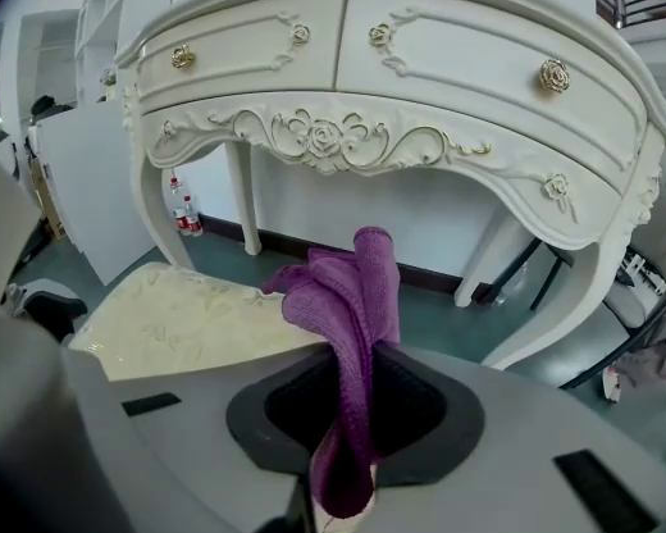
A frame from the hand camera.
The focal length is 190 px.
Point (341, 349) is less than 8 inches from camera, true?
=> yep
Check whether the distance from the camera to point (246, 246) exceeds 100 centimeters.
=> nope
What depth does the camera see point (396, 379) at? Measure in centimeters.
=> approximately 8.1 centimeters
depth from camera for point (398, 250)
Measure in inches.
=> approximately 29.0 inches
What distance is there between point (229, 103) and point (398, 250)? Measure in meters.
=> approximately 0.695 meters
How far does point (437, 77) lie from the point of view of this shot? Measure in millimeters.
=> approximately 111 millimeters
